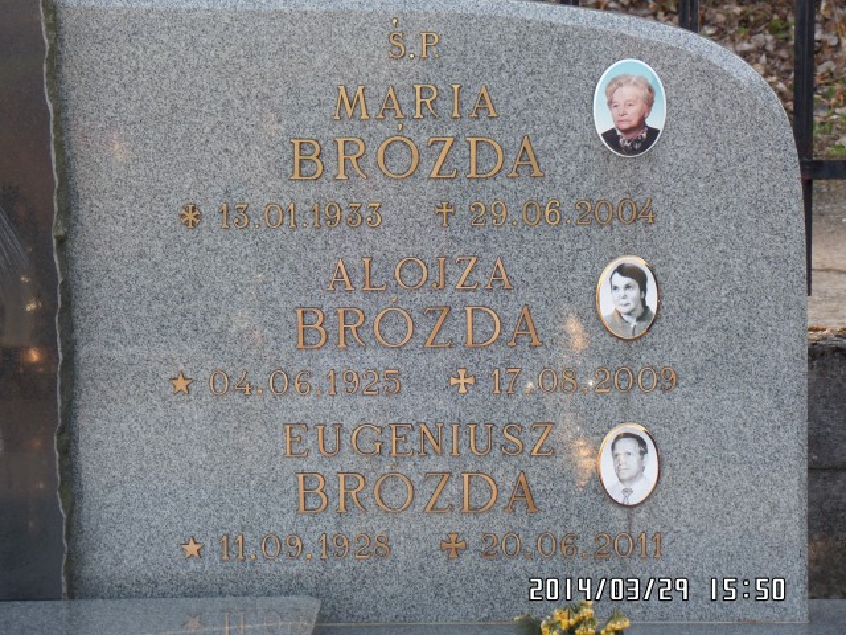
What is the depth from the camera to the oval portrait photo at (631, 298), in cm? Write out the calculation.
Opposite edges: (627, 255), (627, 340)
True size parallel to the image plane ~ 10.6 cm
Size in pixels = 340 - 255 = 85 px
Focal length ~ 2780 px
Depth = focal length * true size / size in pixels = 2780 * 10.6 / 85 = 346.7 cm
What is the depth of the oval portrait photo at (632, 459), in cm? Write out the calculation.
Opposite edges: (629, 422), (629, 507)
True size parallel to the image plane ~ 10.6 cm
Size in pixels = 507 - 422 = 85 px
Depth = focal length * true size / size in pixels = 2780 * 10.6 / 85 = 346.7 cm
